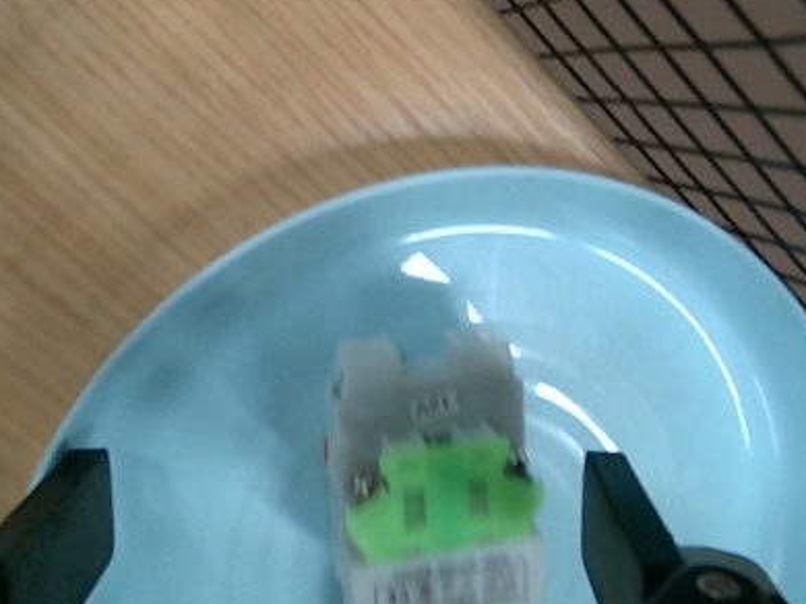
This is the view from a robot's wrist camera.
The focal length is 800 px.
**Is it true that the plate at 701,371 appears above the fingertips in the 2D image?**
yes

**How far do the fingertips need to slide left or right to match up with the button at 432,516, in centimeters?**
right 1.7

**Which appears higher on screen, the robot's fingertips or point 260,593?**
the robot's fingertips

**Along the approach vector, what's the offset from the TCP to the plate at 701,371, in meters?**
0.021

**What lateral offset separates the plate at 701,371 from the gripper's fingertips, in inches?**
right 3.2

